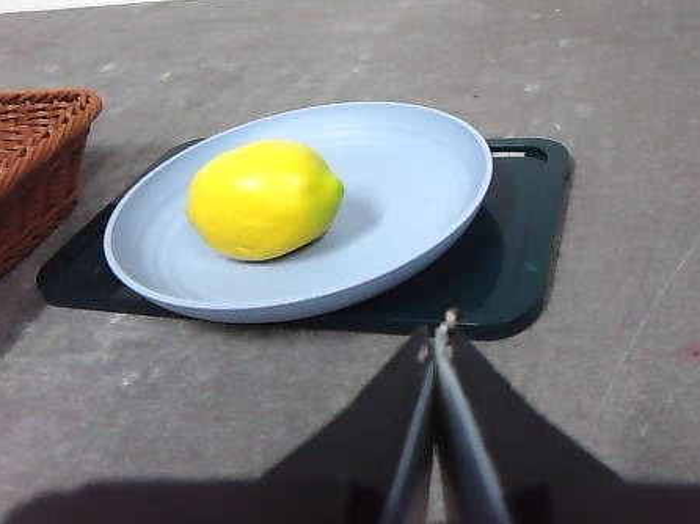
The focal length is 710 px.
Operator: Is the yellow lemon seen at (264, 200)'s width under 1.1 inches?
Robot: No
Operator: Which one's further back, the light blue plate seen at (410, 170) or the yellow lemon seen at (264, 200)?
Robot: Of the light blue plate seen at (410, 170) and the yellow lemon seen at (264, 200), the one sitting further away is the light blue plate.
Operator: What's the camera's distance to the flat black tray seen at (526, 228) (inches)?
Robot: Measured from the camera, the flat black tray seen at (526, 228) is 14.0 inches away.
